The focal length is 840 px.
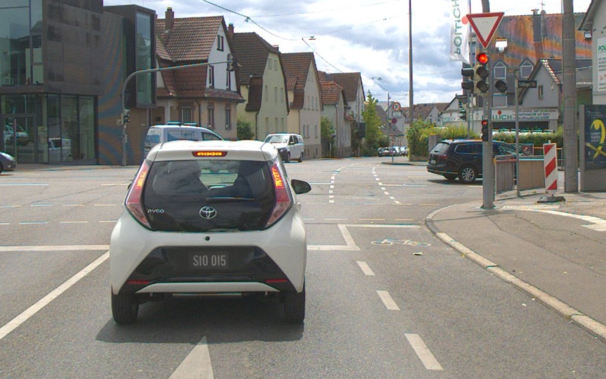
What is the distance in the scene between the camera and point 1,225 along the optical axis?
15.4 meters

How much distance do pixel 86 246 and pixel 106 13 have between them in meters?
40.7

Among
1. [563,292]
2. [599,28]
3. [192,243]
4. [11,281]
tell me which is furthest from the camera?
[599,28]

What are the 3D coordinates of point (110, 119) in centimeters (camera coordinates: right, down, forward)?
(-1161, -407, 5076)

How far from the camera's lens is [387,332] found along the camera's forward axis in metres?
6.77

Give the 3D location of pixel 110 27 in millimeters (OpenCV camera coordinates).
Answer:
(-11728, -9351, 50785)

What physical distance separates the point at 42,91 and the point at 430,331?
131 feet

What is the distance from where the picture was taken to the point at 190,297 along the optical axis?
700 centimetres

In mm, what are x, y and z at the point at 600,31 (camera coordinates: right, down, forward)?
(18145, -9173, 50877)

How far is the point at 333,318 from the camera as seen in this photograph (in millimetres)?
7321

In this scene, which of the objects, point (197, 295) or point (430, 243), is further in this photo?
point (430, 243)

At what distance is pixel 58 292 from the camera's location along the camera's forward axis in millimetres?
8497

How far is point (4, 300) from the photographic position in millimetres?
8242

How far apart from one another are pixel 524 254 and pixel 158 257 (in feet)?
19.6

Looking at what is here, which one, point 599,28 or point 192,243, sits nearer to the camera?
point 192,243

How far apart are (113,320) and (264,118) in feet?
233

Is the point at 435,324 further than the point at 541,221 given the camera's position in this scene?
No

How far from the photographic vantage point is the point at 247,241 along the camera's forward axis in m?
6.69

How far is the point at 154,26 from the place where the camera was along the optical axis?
182 ft

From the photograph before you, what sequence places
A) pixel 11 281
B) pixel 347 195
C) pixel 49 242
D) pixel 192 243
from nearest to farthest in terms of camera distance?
pixel 192 243, pixel 11 281, pixel 49 242, pixel 347 195

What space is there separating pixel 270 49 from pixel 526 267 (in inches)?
2774

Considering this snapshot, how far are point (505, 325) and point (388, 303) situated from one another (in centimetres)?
117

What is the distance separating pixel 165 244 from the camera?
6.64 meters
